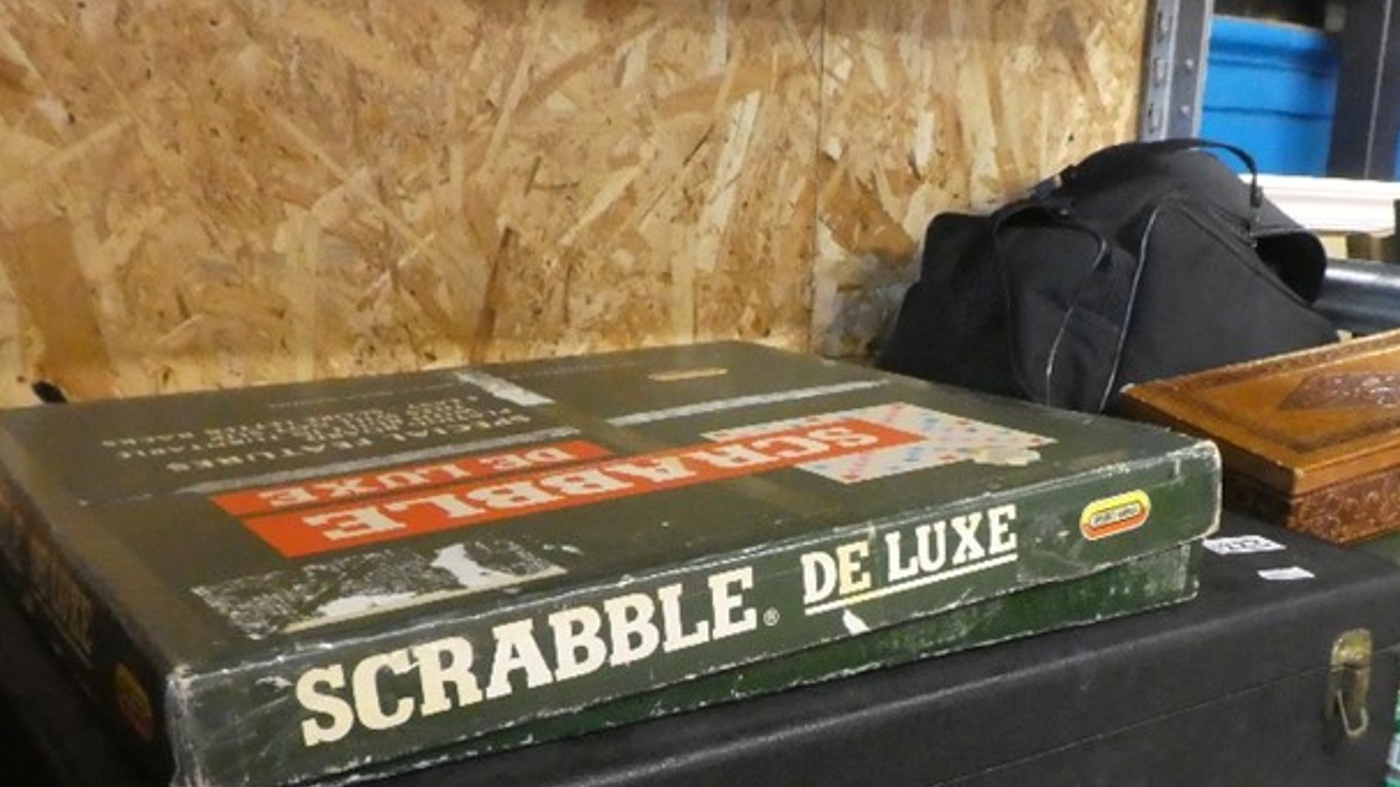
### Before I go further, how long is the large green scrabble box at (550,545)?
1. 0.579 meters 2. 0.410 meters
2.

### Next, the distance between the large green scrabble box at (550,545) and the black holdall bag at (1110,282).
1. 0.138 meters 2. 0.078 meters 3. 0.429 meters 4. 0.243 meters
3.

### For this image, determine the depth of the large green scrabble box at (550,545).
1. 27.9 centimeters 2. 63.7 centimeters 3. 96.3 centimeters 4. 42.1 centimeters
2.

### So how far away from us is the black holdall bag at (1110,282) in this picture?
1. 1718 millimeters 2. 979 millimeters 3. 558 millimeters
2.

